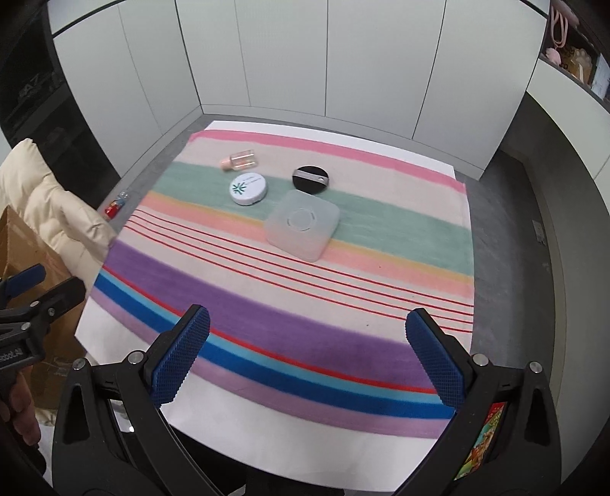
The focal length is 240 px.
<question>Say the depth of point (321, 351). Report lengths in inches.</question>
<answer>Its depth is about 9.1 in.</answer>
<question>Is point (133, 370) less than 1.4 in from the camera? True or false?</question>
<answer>False.</answer>
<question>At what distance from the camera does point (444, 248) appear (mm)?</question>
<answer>289 mm or so.</answer>
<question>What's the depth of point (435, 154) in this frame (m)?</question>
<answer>I'd estimate 1.011 m.</answer>
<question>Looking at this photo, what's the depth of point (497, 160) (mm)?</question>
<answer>1101 mm.</answer>
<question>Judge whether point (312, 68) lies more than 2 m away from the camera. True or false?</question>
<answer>False.</answer>
